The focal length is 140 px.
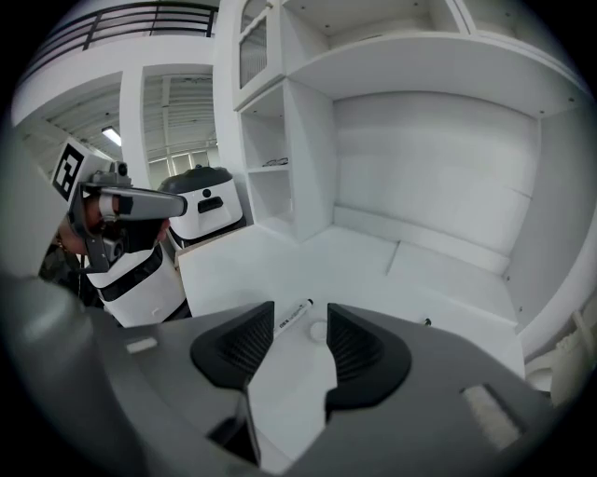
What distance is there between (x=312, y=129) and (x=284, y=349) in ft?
1.800

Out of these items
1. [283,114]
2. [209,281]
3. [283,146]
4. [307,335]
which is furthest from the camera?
[283,146]

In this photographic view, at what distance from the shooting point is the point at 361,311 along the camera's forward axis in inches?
3.03

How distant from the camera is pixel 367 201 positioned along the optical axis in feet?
1.639

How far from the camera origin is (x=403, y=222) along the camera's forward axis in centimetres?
41.9

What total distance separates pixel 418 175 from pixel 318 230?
398 mm

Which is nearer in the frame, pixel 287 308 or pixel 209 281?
pixel 287 308

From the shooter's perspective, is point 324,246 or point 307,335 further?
point 324,246

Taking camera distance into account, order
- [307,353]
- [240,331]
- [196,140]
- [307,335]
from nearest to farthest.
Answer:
1. [240,331]
2. [307,353]
3. [307,335]
4. [196,140]

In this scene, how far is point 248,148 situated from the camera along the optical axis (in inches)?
19.63

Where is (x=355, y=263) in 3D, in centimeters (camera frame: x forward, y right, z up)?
(38.1, 15.5, -8.1)

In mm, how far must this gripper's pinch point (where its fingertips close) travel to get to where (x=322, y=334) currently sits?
171

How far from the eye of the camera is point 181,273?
36.3 cm

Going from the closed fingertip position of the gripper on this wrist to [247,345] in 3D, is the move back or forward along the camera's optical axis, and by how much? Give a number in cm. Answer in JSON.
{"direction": "back", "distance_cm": 3.8}

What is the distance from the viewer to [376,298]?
27.0cm

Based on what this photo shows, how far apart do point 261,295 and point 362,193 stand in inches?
19.00

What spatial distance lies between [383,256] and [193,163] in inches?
269.88

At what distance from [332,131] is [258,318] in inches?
22.79

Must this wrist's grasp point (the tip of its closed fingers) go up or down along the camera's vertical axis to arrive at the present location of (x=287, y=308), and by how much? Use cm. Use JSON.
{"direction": "down", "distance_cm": 10.0}

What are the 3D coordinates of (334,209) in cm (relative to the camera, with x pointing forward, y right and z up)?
(59.0, 14.3, 11.1)

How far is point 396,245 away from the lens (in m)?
0.435

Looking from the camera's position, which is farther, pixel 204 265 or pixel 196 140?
pixel 196 140

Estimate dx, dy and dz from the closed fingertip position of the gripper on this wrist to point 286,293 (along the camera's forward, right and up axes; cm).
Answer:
(19.9, -2.6, -8.0)

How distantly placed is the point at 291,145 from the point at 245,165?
0.896 ft

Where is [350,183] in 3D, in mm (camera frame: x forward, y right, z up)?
(517, 192, 203)

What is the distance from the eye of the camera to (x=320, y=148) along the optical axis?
16.66 inches

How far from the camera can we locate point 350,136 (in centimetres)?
43.9
